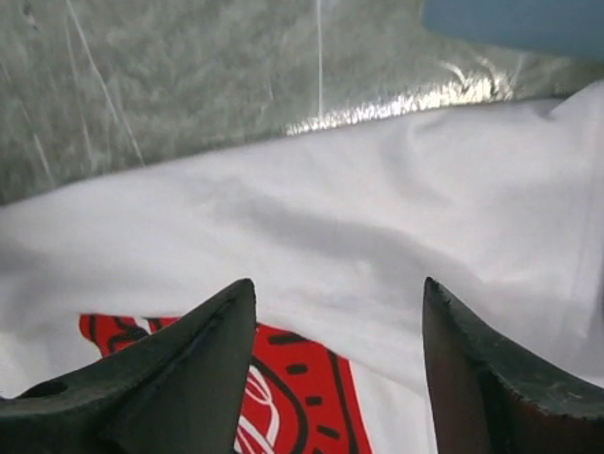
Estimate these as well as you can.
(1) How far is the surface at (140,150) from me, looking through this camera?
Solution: 0.363 meters.
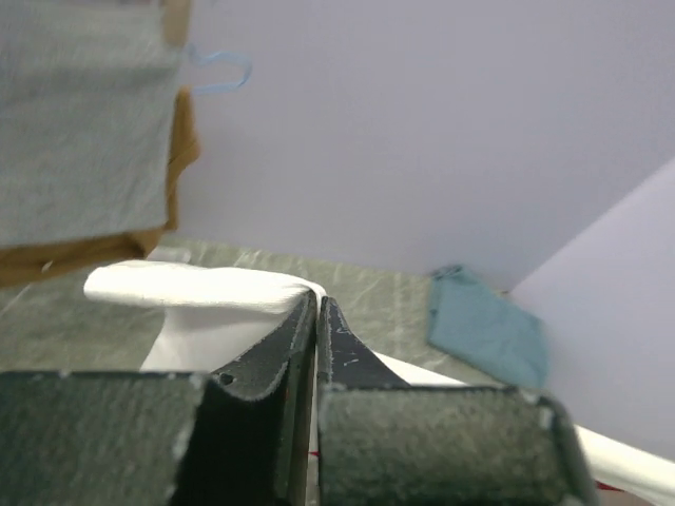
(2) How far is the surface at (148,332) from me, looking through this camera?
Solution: 0.629 meters.
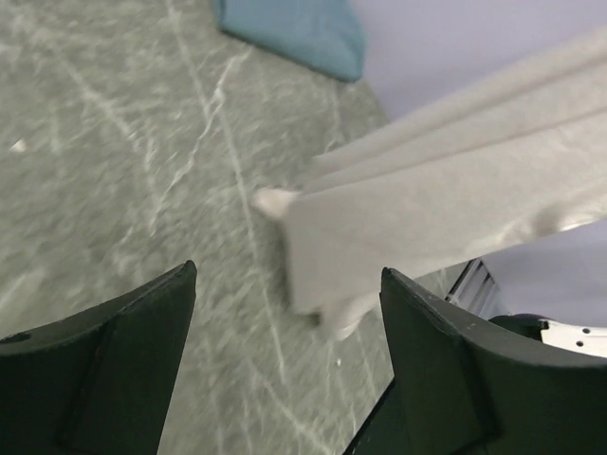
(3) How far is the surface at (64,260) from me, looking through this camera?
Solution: 0.298 meters.
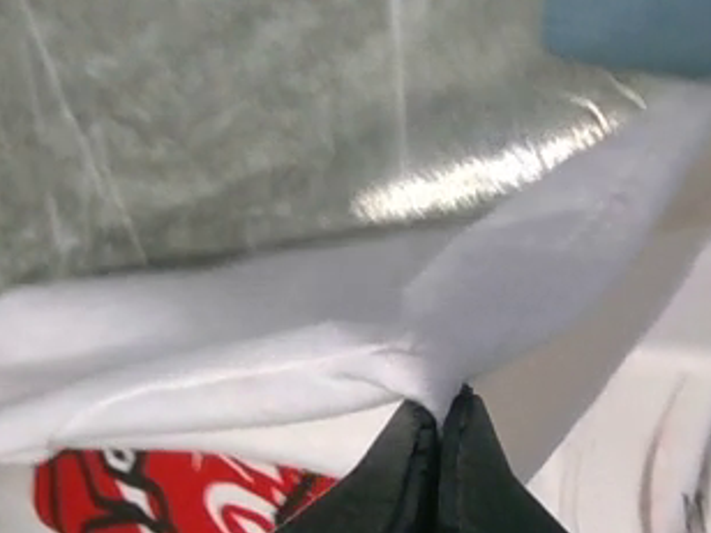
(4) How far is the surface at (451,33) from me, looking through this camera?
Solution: 0.297 meters.
